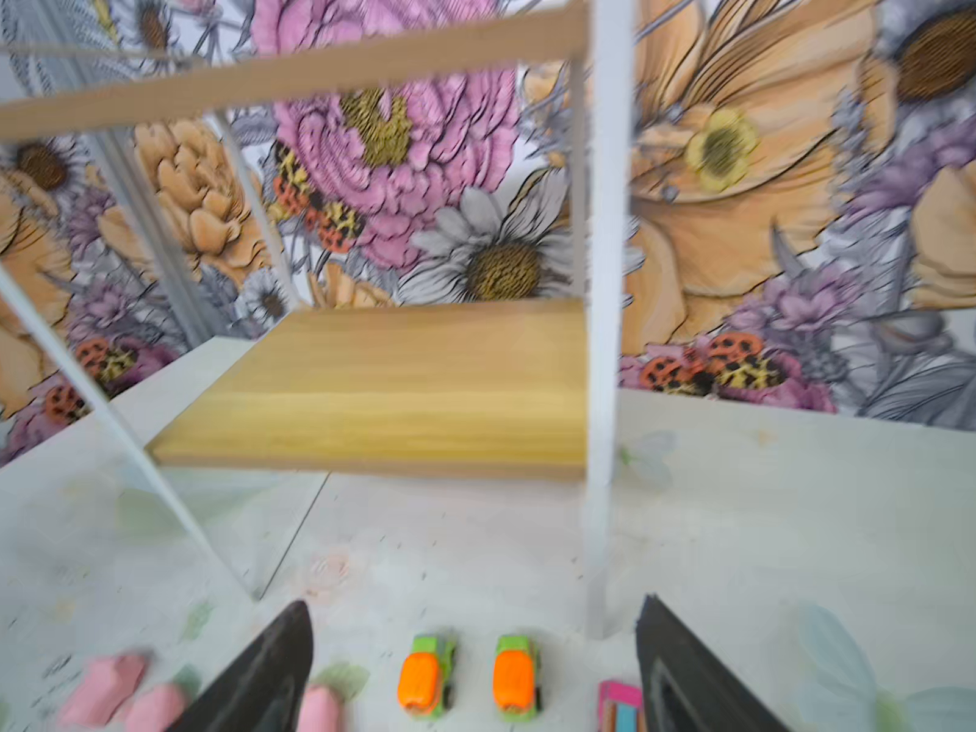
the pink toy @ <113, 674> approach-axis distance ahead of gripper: 12 cm
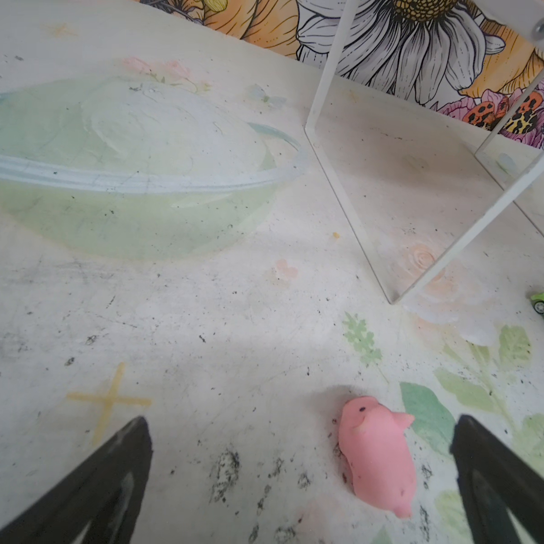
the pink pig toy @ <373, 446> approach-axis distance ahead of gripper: 3 cm
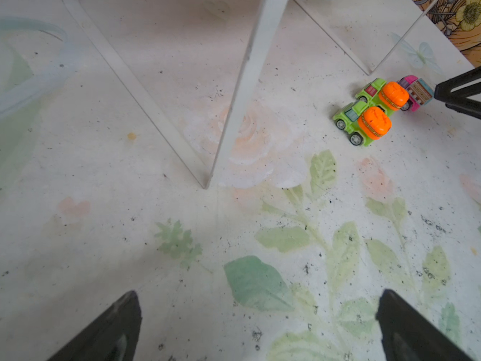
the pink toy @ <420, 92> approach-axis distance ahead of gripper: 25 cm
